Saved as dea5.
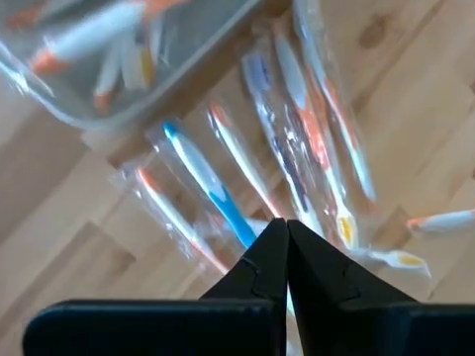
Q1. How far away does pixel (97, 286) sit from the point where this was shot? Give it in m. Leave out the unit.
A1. 0.233

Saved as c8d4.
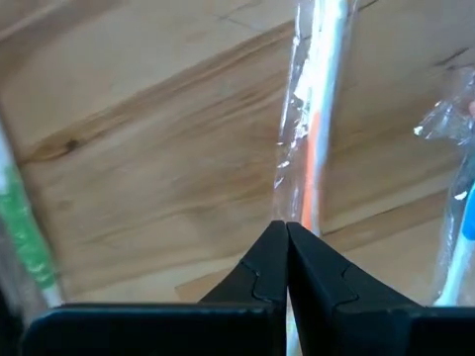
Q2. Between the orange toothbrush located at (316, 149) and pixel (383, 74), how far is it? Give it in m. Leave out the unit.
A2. 0.038

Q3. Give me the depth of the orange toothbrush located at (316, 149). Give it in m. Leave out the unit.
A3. 0.130

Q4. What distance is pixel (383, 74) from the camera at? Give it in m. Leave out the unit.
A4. 0.120

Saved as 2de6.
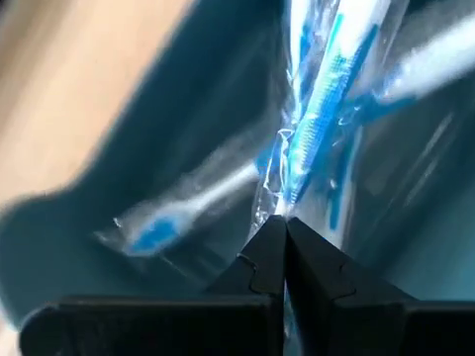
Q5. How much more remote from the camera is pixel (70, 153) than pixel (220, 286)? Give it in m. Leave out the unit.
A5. 0.119

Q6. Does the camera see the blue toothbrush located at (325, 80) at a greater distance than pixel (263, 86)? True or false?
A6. false

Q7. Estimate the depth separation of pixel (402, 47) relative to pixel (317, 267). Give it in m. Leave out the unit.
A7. 0.029

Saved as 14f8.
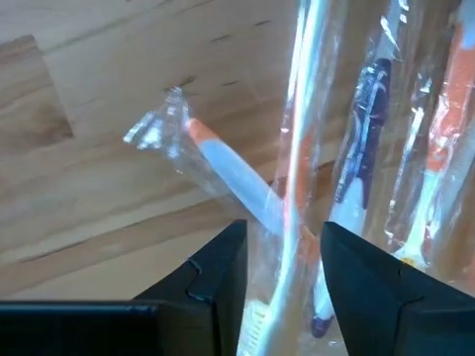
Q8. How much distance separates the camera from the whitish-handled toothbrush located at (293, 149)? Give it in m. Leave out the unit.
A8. 0.132

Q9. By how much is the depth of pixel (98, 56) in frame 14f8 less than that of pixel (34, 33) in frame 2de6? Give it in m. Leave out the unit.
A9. 0.050

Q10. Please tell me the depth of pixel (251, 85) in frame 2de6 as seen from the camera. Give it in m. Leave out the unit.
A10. 0.159

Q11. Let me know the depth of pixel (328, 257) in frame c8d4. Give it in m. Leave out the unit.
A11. 0.073

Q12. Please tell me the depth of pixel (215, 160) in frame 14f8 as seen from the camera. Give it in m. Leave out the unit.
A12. 0.137

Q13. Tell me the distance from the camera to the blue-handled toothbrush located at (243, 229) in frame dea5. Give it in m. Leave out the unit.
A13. 0.239

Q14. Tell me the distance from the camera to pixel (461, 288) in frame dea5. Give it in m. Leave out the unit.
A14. 0.284

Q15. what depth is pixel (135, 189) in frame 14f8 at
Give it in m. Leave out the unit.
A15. 0.142

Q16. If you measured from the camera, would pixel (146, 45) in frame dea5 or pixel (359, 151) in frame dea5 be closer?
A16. pixel (146, 45) in frame dea5

